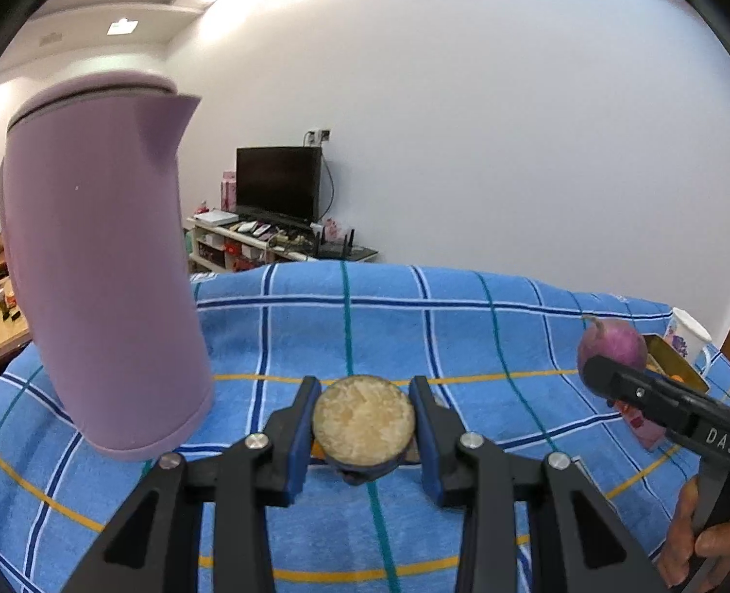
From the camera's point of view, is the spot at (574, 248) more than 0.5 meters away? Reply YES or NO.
YES
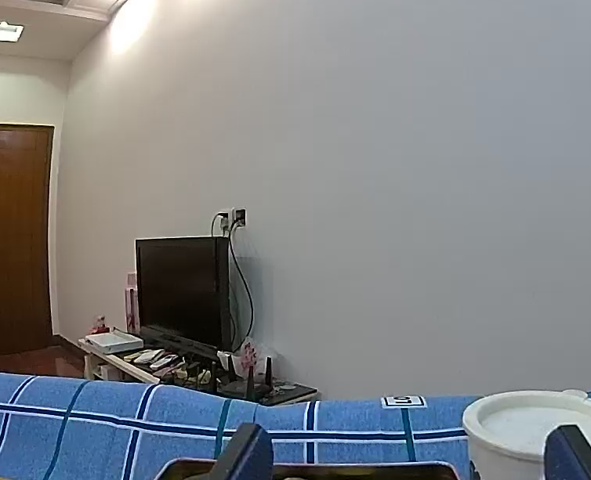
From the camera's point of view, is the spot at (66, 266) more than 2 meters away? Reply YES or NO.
YES
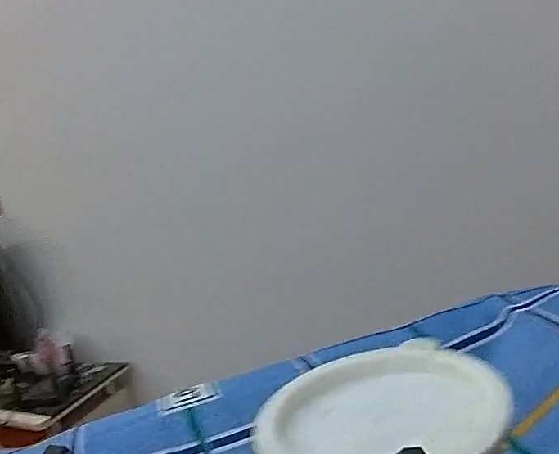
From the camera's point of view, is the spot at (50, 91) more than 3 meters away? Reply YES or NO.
NO
